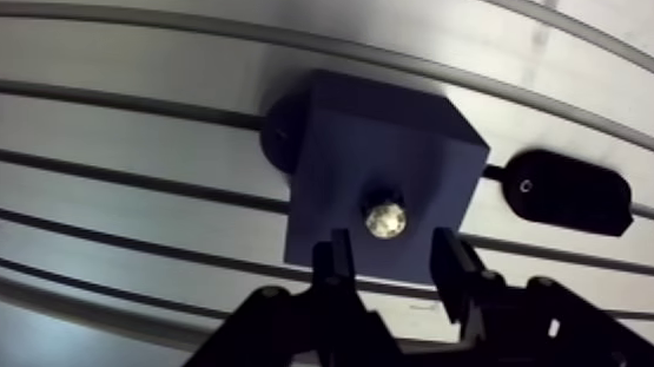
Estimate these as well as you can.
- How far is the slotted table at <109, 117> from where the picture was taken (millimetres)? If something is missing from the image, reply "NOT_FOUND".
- about 241 millimeters
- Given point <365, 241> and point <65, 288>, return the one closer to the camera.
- point <365, 241>
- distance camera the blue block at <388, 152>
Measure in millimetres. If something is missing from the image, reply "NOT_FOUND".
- about 179 millimeters
